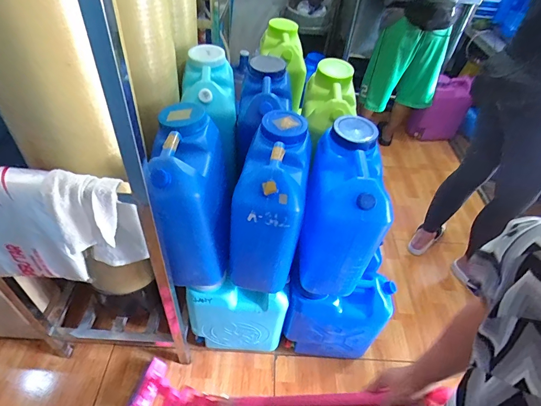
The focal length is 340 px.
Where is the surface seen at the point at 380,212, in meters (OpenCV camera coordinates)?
(0.246, 0.022, 0.767)

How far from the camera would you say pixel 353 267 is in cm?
92.3

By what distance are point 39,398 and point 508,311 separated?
4.938ft

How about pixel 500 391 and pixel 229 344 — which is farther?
pixel 229 344

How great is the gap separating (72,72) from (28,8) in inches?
4.17

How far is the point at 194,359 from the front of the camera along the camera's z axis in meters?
1.334

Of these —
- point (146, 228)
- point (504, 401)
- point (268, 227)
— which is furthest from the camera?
point (268, 227)

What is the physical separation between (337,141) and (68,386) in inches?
50.06

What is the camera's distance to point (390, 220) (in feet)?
2.621

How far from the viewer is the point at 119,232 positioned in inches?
30.99

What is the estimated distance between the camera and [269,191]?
0.753m

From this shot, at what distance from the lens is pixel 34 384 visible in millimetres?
1231

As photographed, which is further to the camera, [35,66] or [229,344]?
[229,344]

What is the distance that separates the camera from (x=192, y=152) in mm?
875

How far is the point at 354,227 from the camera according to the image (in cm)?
79.6

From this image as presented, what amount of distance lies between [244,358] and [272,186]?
907 millimetres

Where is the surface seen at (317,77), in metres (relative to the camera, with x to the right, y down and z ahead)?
(0.158, -0.425, 1.158)

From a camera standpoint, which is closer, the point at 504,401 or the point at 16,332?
the point at 504,401

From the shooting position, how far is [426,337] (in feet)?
5.021

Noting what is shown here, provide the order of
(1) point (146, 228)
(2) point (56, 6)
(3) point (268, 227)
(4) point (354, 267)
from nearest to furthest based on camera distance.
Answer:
(2) point (56, 6), (1) point (146, 228), (3) point (268, 227), (4) point (354, 267)

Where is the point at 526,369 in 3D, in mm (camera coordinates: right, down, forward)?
(166, 108, 222)

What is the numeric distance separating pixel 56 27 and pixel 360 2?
7.336 feet

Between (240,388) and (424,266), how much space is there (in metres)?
1.208
